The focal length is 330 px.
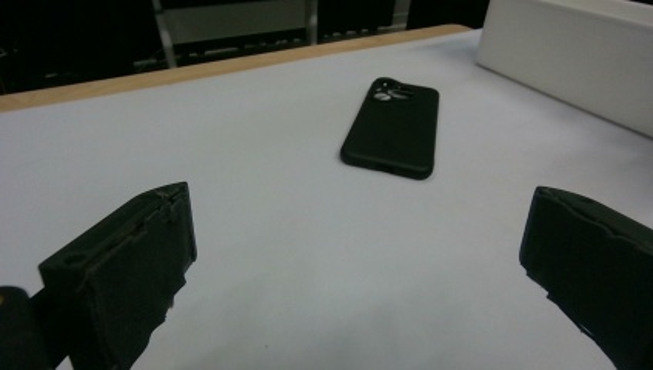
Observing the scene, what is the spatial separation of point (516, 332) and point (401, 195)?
114 millimetres

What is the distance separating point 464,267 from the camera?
0.206 metres

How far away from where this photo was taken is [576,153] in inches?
12.24

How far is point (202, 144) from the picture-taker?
290mm

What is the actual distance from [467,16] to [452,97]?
102.4cm

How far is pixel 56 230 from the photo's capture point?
20.9cm

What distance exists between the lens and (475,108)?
0.369 m

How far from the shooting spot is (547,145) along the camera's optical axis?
31.9cm

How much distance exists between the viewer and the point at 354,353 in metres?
0.163

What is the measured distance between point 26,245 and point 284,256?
15.4cm

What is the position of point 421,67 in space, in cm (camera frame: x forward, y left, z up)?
(45.6, -13.2, 16.1)

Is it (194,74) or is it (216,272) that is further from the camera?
(194,74)

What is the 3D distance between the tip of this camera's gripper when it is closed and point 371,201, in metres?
0.136

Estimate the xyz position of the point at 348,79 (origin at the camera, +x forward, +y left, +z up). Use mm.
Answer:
(411, -29, 130)

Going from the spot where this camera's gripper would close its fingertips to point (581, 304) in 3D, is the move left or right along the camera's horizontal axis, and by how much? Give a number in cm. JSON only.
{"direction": "right", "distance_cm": 4.5}

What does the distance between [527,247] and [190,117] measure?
0.310m

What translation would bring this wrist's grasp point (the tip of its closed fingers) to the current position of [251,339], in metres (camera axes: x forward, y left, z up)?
(0.053, 0.047, -0.071)

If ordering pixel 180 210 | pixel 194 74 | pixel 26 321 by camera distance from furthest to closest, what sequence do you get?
1. pixel 194 74
2. pixel 180 210
3. pixel 26 321

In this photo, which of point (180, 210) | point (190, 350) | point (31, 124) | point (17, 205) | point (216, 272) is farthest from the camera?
point (31, 124)

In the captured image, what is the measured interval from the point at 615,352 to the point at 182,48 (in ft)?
5.848

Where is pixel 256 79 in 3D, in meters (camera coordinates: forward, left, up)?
(0.397, 0.082, 0.125)

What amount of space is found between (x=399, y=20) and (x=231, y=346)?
8.832 feet

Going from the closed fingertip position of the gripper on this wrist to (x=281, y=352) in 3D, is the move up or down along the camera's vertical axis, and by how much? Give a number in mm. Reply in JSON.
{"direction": "down", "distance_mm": 75}

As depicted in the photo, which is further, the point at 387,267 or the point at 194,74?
the point at 194,74

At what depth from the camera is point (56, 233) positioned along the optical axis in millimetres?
207

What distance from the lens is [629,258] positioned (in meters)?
0.062
